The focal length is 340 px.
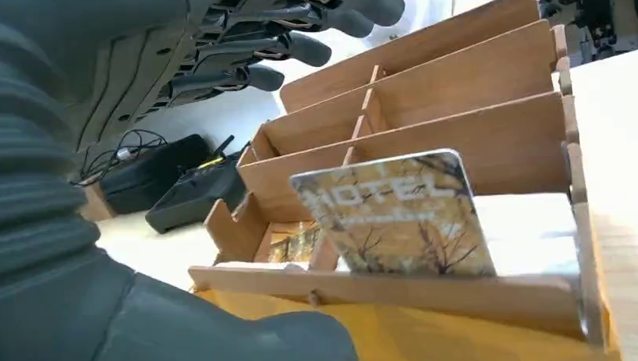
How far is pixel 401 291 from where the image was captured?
12.0cm

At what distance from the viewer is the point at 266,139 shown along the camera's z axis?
0.270m

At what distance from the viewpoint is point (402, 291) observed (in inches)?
4.73

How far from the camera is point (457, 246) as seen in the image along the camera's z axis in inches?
3.94

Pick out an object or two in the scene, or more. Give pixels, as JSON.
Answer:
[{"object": "yellow printed hotel card", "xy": [402, 217]}]

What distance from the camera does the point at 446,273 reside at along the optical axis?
11.0 centimetres

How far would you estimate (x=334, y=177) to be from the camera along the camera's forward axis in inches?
3.87

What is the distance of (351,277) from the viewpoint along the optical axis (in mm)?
130

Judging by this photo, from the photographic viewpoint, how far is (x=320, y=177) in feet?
0.329
